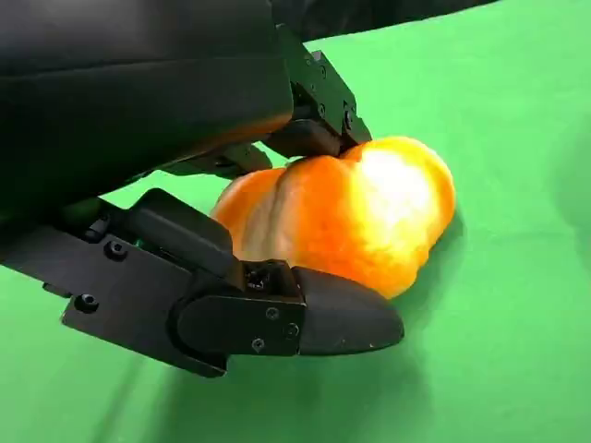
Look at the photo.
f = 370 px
Q: How far does the camera sit from the spot at pixel x=569, y=317?
A: roughly 11.6cm
Q: Tell me the distance from the camera to the roll at pixel x=359, y=217.
A: roughly 11.6cm
Q: Estimate the distance that separates the spot at pixel x=464, y=131 and the spot at pixel x=568, y=303.
A: roughly 12.5cm
